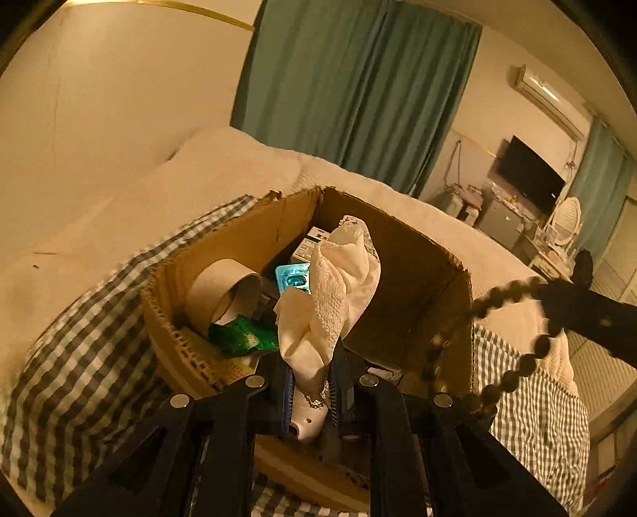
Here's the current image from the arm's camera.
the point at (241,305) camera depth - 23.2 cm
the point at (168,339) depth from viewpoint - 12.7 cm
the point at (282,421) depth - 6.6 cm
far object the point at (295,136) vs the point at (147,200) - The point at (295,136)
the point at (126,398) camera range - 15.1 cm
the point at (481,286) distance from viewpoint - 42.7 cm
